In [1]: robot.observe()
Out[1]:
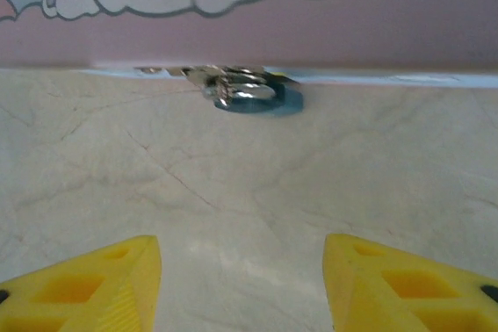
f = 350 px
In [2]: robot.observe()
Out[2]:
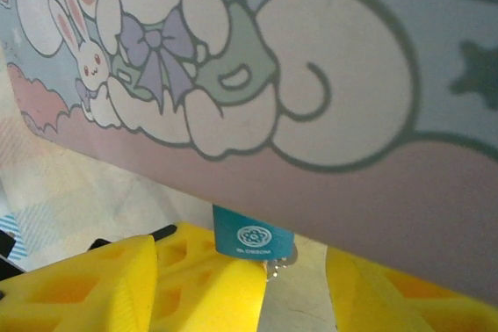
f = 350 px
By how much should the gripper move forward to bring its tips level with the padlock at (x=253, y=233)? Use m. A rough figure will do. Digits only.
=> 0.01
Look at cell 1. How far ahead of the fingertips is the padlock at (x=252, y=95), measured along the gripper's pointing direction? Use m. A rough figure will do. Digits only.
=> 0.03
